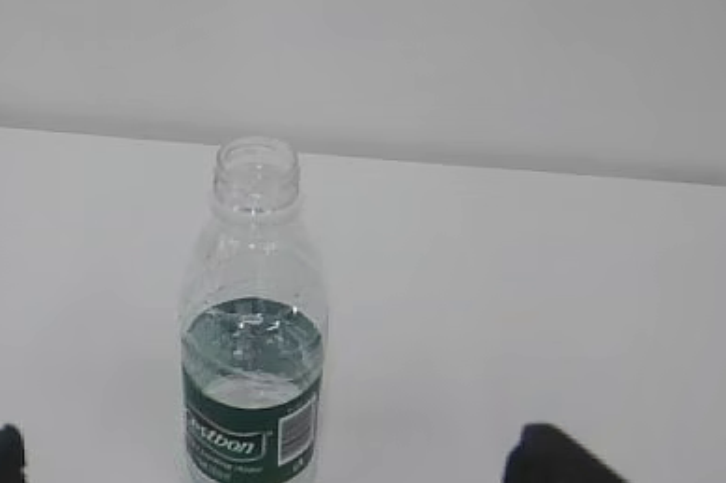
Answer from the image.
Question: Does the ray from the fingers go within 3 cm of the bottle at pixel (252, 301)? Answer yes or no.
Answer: no

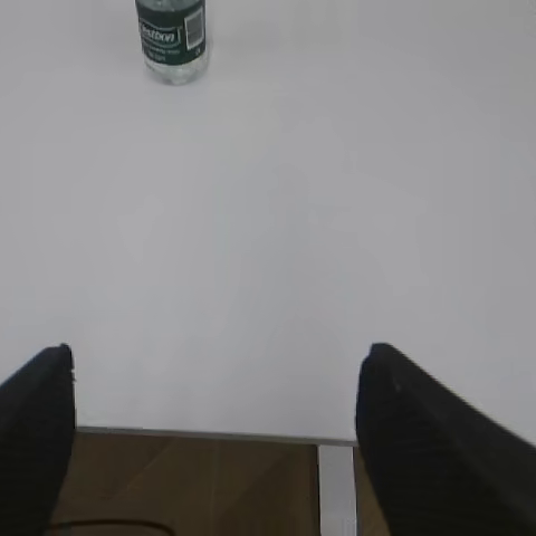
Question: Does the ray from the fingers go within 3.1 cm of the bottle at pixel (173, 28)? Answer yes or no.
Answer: no

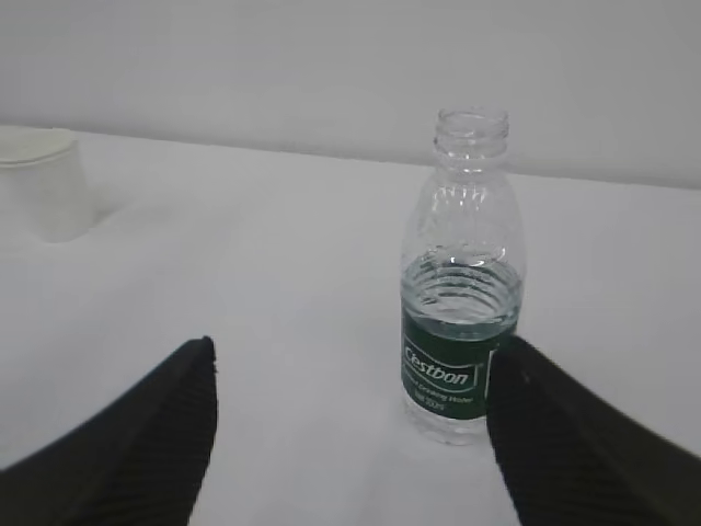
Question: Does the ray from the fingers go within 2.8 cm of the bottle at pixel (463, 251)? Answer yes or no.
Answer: no

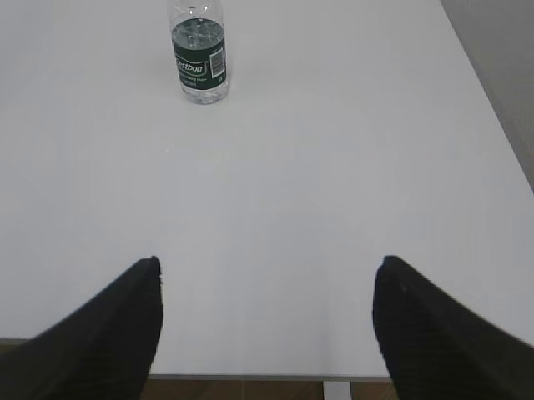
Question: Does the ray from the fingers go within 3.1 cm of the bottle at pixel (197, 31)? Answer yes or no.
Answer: no

